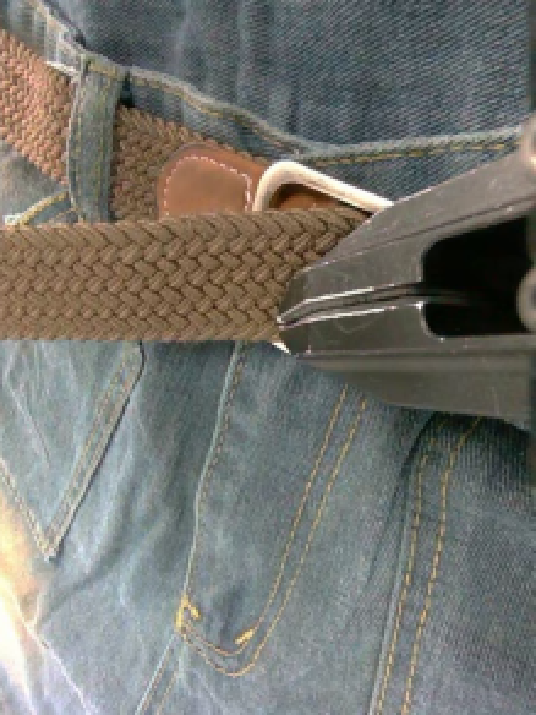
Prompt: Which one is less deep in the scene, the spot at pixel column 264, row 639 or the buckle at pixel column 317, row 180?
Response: the buckle at pixel column 317, row 180

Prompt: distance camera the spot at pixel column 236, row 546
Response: 123mm

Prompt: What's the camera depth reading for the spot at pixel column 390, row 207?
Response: 65mm

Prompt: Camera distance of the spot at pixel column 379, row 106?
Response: 92mm

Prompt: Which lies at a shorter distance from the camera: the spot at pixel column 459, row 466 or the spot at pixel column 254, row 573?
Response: the spot at pixel column 459, row 466

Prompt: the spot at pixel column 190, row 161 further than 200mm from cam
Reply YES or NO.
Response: NO

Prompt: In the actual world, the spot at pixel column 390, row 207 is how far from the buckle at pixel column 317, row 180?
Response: 27mm

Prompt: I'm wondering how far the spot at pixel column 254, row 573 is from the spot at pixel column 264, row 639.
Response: 21mm

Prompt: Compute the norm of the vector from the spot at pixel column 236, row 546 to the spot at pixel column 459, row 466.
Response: 68mm

